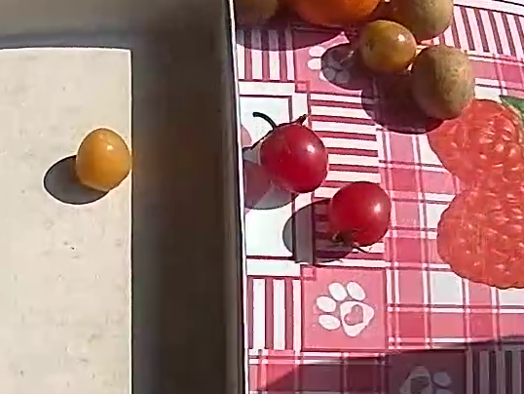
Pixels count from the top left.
If the red stemmed tomato located at (295, 157) were mistakenly moved to exactly where the brownish fruit located at (441, 73) is, would it shift to the right or left?
Answer:
Right.
To drag the brownish fruit located at (441, 73) away from the centre of the photo, which way should it be pulled, right or left?
Answer:
Right.
